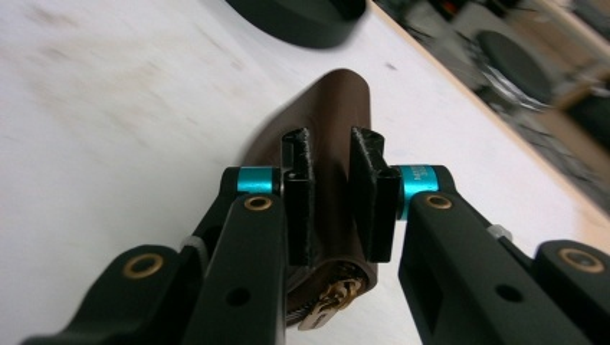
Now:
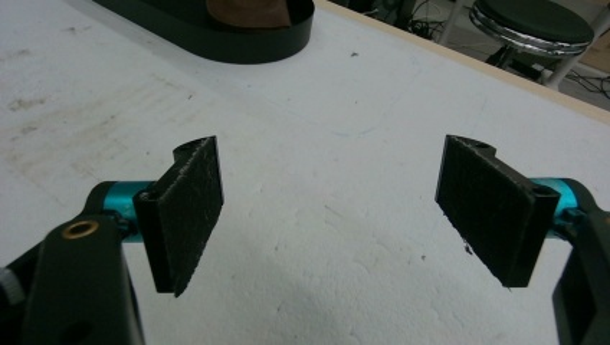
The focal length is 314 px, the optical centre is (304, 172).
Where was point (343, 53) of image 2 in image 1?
[380, 62]
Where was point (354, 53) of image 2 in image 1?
[390, 65]
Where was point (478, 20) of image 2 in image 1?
[472, 53]
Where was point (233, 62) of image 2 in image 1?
[280, 38]
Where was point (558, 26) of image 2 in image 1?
[532, 83]
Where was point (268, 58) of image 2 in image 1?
[315, 45]
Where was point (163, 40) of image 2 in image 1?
out of view
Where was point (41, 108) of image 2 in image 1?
[67, 29]
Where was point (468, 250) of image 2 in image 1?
hidden
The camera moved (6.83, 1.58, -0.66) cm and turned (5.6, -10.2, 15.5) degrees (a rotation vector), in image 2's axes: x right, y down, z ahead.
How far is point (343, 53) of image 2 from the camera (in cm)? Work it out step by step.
Same point in image 1: (380, 62)
Lens distortion: small
Corrected for the turn = (380, 62) rotated by (-5.6, 10.2, -15.5) degrees = (409, 66)
Disparity in x = 409 - 343 = 66 px
Pixels from centre = 409 - 304 = 105 px
Depth = (focal length * move right - pixels from centre * move ahead) / disparity = (314 * 6.83 - 105 * (-0.66)) / 66 = (2144.62 - (-69.3)) / 66 = 2213.92 / 66 = 33.5 cm
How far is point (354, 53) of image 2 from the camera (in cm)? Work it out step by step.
Same point in image 1: (390, 65)
Lens distortion: small
Corrected for the turn = (390, 65) rotated by (-5.6, 10.2, -15.5) degrees = (420, 66)
Disparity in x = 420 - 354 = 66 px
Pixels from centre = 420 - 304 = 116 px
Depth = (focal length * move right - pixels from centre * move ahead) / disparity = (314 * 6.83 - 116 * (-0.66)) / 66 = (2144.62 - (-76.56)) / 66 = 2221.18 / 66 = 33.7 cm
